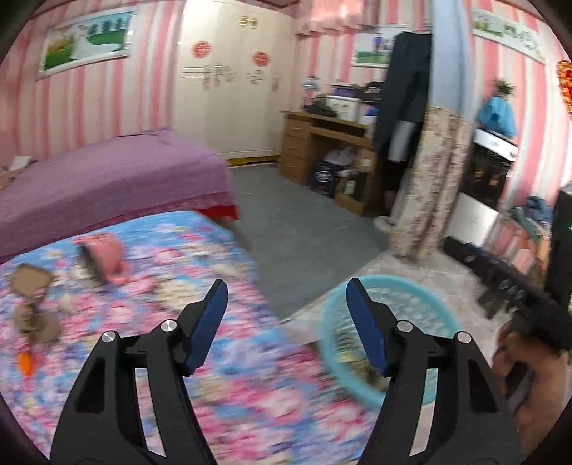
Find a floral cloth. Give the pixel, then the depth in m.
x=232, y=376, 0.20 m

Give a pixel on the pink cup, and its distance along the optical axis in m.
x=104, y=256, 0.25 m

